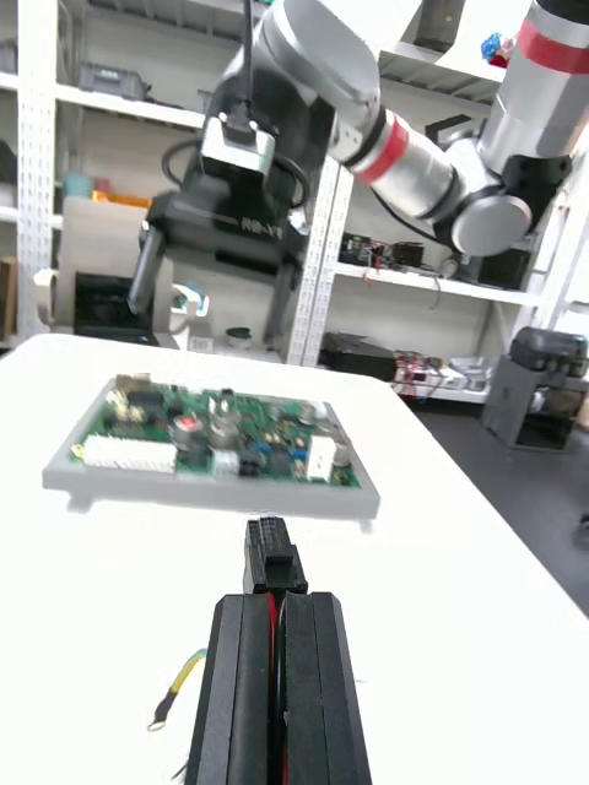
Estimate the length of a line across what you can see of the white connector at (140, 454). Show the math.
True size ≈ 5.6 cm
Edge pixels: (83, 449), (175, 458)
Size in the image = sqrt((175 - 83)^2 + (458 - 449)^2) = 92 px
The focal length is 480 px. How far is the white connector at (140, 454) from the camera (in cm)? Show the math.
Depth = focal length * true size / size in the image = 480 * 5.6 / 92 = 29.2 cm
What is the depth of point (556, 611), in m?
0.45
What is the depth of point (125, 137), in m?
2.46
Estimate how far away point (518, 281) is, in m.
2.74
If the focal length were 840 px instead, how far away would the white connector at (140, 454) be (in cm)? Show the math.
Depth = focal length * true size / size in the image = 840 * 5.6 / 92 = 51.1 cm
